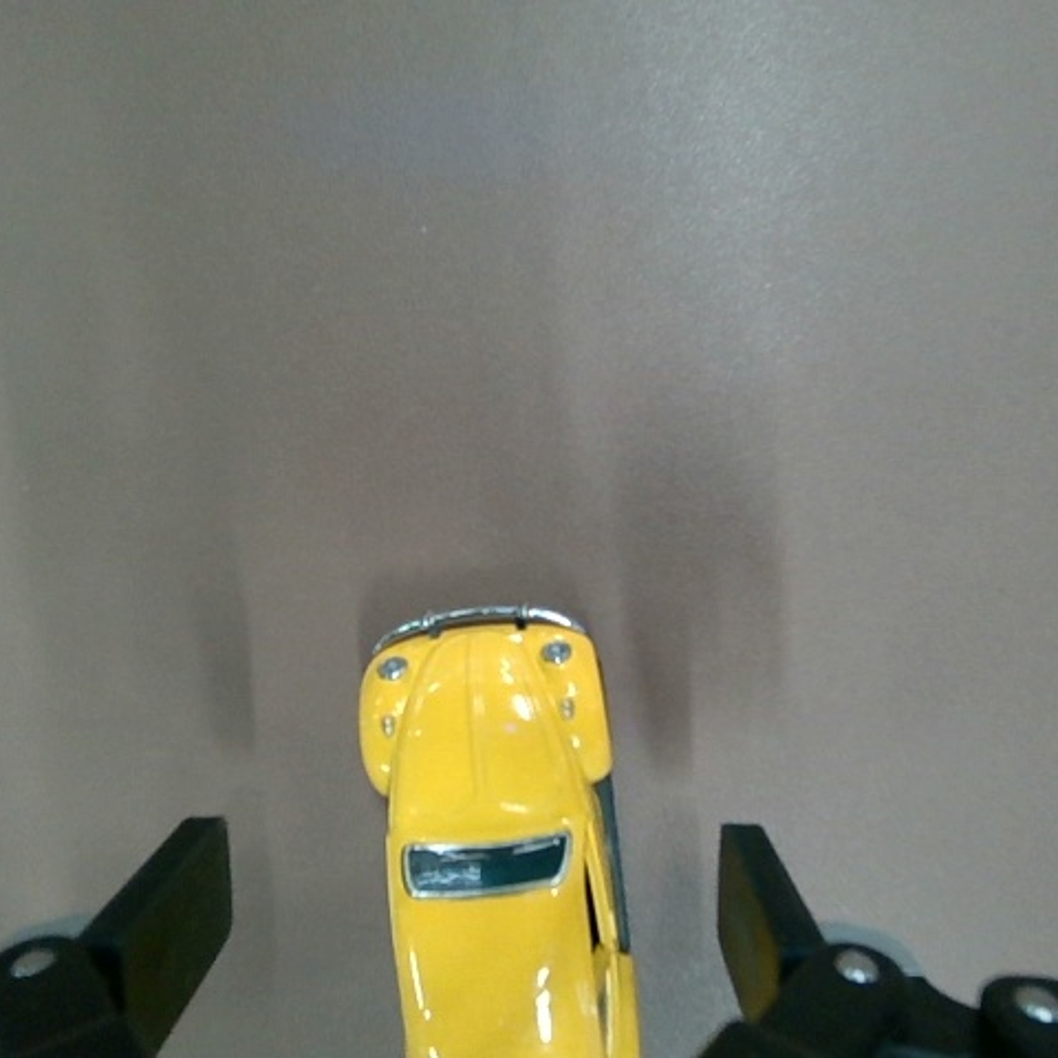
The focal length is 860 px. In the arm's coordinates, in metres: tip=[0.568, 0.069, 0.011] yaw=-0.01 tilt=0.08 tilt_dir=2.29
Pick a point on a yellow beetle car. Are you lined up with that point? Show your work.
Yellow beetle car: at (486, 739)
Where the gripper would land: (482, 842)
Offset right in the image ~ 0.004 m
Offset up in the image ~ 0.025 m
Image right, in the arm's axes = (cos(yaw), sin(yaw)) = (cos(-0.01), sin(-0.01)) = (1.000, -0.010)
Image up, in the arm's axes = (-sin(yaw), cos(yaw)) = (0.010, 1.000)
Move = offset right * image right + offset up * image up = 0.004 * (1.000, -0.010) + 0.025 * (0.010, 1.000) = (0.004, 0.025) m
Target = tip + move = (0.568, 0.069) + (0.004, 0.025) = (0.572, 0.094) m
Length of the move = sqrt(0.004**2 + 0.025**2) = 0.025 m
Lined up (within 0.02 m)? 0.025 >= 0.02, so no
